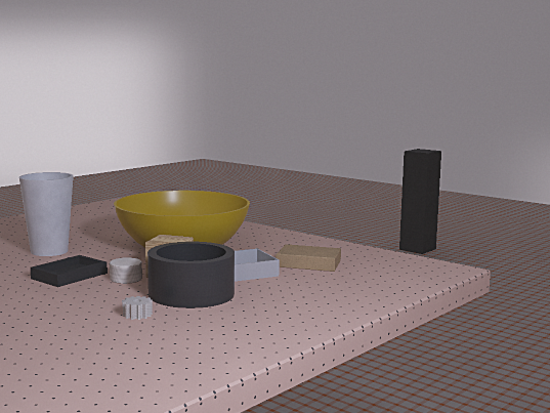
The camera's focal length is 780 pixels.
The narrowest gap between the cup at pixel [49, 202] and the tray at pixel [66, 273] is 0.06 metres.
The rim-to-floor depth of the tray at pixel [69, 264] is 0.01 metres.
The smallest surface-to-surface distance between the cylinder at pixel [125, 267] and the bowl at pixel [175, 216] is 0.06 metres.
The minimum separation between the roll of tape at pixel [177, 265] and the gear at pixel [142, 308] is 0.02 metres.
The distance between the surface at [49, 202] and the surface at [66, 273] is 0.14 metres.
